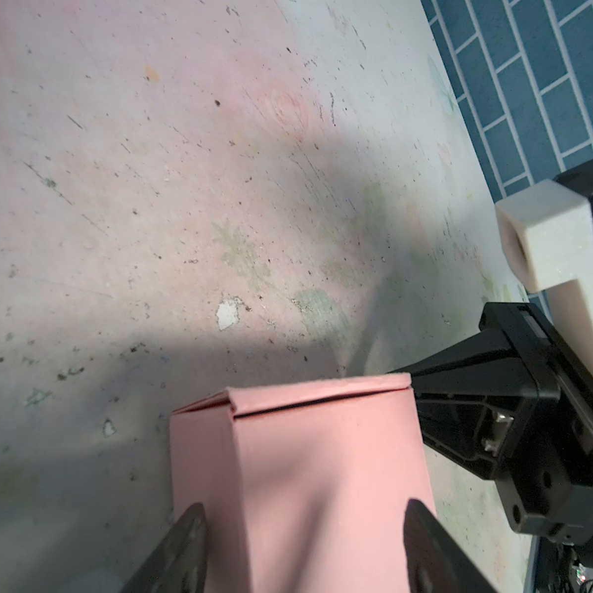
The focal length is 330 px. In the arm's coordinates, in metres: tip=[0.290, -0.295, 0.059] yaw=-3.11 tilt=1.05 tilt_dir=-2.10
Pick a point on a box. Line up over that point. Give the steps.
Box: pixel (302, 462)
Where the gripper would land: (291, 515)
Gap right in the image ≈ 0.004 m
Gap up in the image ≈ 0.014 m
Image right, in the arm's axes = (cos(yaw), sin(yaw)) = (cos(-3.11), sin(-3.11)) = (-1.000, -0.032)
Image up, in the arm's axes = (-sin(yaw), cos(yaw)) = (0.032, -1.000)
Move = gap right × image right + gap up × image up = 0.004 × (-1.000, -0.032) + 0.014 × (0.032, -1.000) = (-0.004, -0.014) m
New position = tip + move = (0.290, -0.295) + (-0.004, -0.014) = (0.286, -0.309) m
Length of the move = √((-0.004)² + (-0.014)²) = 0.015 m
Already lined up (within 0.02 m)? 0.015 < 0.02, so yes
